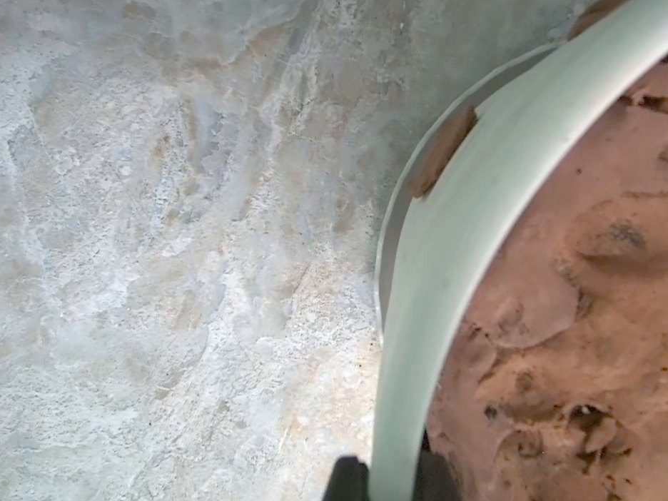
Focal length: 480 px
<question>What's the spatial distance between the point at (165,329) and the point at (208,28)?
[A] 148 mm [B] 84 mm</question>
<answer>A</answer>
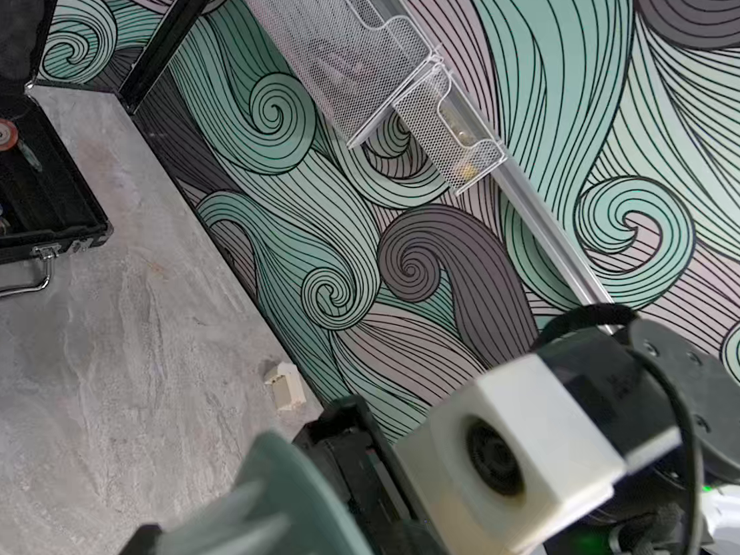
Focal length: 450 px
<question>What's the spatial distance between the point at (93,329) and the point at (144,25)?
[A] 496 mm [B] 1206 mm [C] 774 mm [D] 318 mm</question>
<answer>A</answer>
